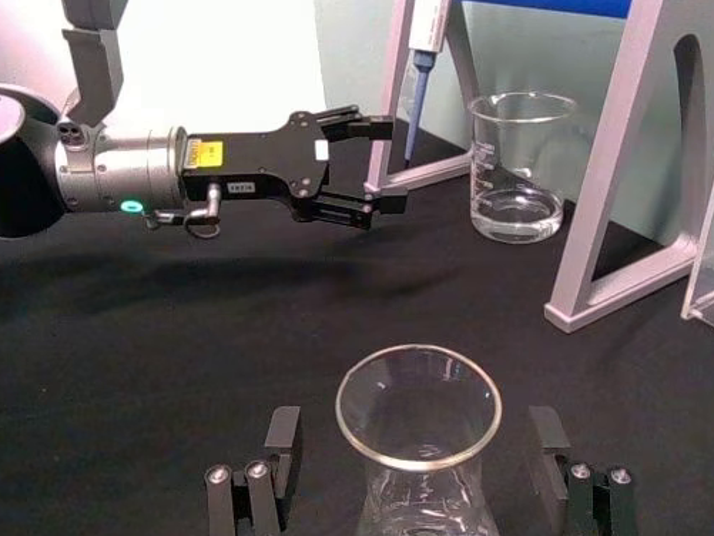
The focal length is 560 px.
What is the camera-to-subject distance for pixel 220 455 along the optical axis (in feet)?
1.086

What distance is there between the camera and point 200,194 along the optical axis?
382 millimetres

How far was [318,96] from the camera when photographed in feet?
3.617

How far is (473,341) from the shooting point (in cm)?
39.4

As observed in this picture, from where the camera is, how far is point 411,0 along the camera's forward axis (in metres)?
0.492

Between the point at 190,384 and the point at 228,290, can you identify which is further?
the point at 228,290

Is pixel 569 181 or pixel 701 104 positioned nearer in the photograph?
pixel 701 104

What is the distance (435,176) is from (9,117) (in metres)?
0.412

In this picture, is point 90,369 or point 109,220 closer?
point 90,369

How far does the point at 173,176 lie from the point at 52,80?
724 millimetres

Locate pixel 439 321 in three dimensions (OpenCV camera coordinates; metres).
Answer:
(0.062, 0.040, 0.417)

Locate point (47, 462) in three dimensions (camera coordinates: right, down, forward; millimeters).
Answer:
(-180, 113, 339)

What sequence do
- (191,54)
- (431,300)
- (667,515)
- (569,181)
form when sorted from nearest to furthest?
(667,515), (431,300), (569,181), (191,54)

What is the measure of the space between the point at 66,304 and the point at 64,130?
0.189 meters

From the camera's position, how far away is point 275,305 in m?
0.452

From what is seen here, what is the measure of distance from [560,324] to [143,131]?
0.312 metres

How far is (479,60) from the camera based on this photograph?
2.058 ft

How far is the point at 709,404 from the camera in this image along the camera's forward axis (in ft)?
1.065

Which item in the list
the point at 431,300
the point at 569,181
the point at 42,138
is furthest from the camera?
the point at 569,181

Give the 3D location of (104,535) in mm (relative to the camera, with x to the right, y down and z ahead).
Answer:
(-127, 135, 295)

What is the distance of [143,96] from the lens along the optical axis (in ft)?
3.264

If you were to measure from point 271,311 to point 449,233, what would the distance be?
188 mm

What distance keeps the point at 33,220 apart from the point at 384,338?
0.247m
